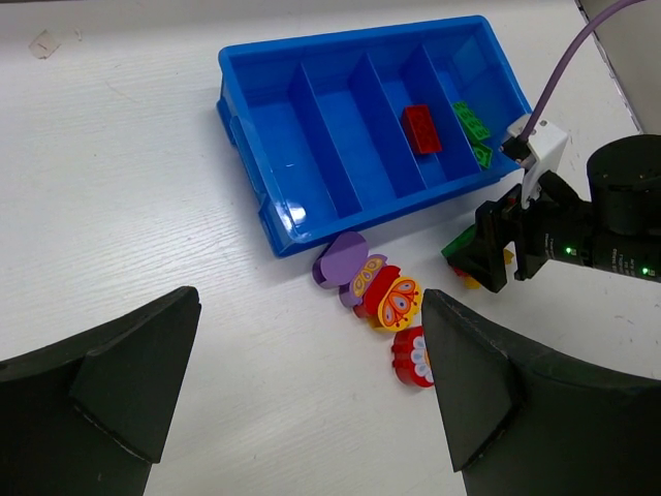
Query: Turn this photo upside down. Is the red rounded block near (411, 358) then to the right or left of the gripper?
Result: left
Query: If a gradient fades the image to black at its top edge, which of the red rounded block near (411, 358) or the red rectangular brick near (420, 129) would be dimmed more?
Result: the red rectangular brick
Query: If a waterline drawn on the image rose steadily from its bottom edge, which of the orange rounded patterned block near (399, 303) or the red rectangular brick near (420, 129) would it reach first?
Result: the orange rounded patterned block
Query: Suppose the picture were reflected as in a mirror. Where would the gripper sit relative to the red rounded block near (411, 358), left or right?
Result: right
